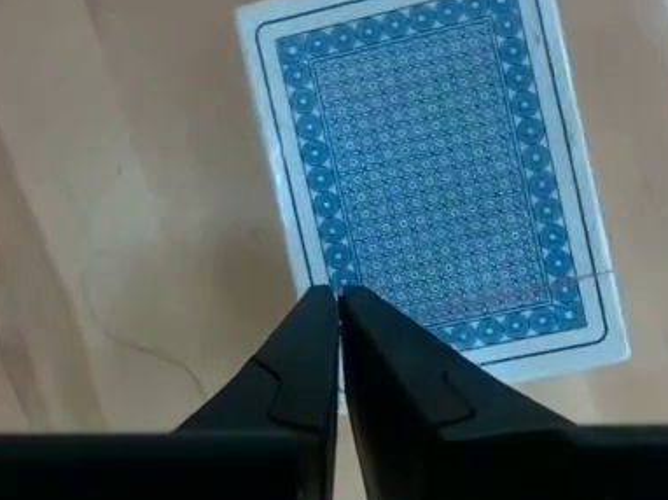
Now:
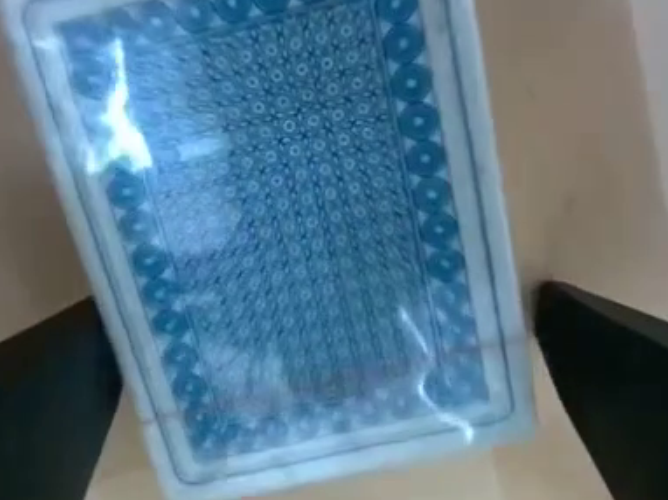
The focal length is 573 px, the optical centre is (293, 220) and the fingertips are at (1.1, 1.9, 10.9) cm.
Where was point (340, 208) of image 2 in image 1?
[467, 167]
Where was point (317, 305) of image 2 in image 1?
[450, 242]
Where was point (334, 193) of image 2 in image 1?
[464, 156]
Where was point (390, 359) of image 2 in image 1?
[506, 288]
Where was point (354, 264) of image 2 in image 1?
[477, 210]
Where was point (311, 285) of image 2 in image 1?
[445, 226]
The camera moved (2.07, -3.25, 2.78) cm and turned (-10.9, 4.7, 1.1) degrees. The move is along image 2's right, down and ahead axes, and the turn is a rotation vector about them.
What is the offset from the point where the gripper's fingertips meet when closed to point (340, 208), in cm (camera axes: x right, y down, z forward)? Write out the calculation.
In image 1: (467, 167)
Lens distortion: small
Without the rotation = (467, 167) rotated by (10.9, -4.7, -1.1) degrees = (420, 53)
Shift in y = 53 − 208 = -155 px
Pixels from centre = 53 − 220 = -167 px
Depth = (focal length × move down − pixels from centre × move ahead) / shift = (573 × (-3.25) − (-167) × 2.78) / (-155) = (-1862.25 − (-464.26)) / (-155) = -1397.99 / (-155) = 9.0 cm
Right of the camera = (x − centre x) × depth / focal length = (340 − 293) × 9.0 / 573 = 0.7 cm
Down from the camera = (y − centre y) × depth / focal length = (208 − 220) × 9.0 / 573 = -0.2 cm
From the fingertips = (right, down, depth) − fingertips = (0.7, -0.2, 9.0) − (1.1, 1.9, 10.9) = (-0.4, -2.1, -1.9) cm
Between the fingers? no
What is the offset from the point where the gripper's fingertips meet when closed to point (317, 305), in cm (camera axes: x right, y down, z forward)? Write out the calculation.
In image 1: (450, 242)
Lens distortion: small
Without the rotation = (450, 242) rotated by (10.9, -4.7, -1.1) degrees = (401, 130)
Shift in y = 130 − 305 = -175 px
Pixels from centre = 130 − 220 = -90 px
Depth = (focal length × move down − pixels from centre × move ahead) / shift = (573 × (-3.25) − (-90) × 2.78) / (-175) = (-1862.25 − (-250.2)) / (-175) = -1612.05 / (-175) = 9.2 cm
Right of the camera = (x − centre x) × depth / focal length = (317 − 293) × 9.2 / 573 = 0.4 cm
Down from the camera = (y − centre y) × depth / focal length = (305 − 220) × 9.2 / 573 = 1.4 cm
From the fingertips = (right, down, depth) − fingertips = (0.4, 1.4, 9.2) − (1.1, 1.9, 10.9) = (-0.7, -0.5, -1.7) cm
Between the fingers? maybe
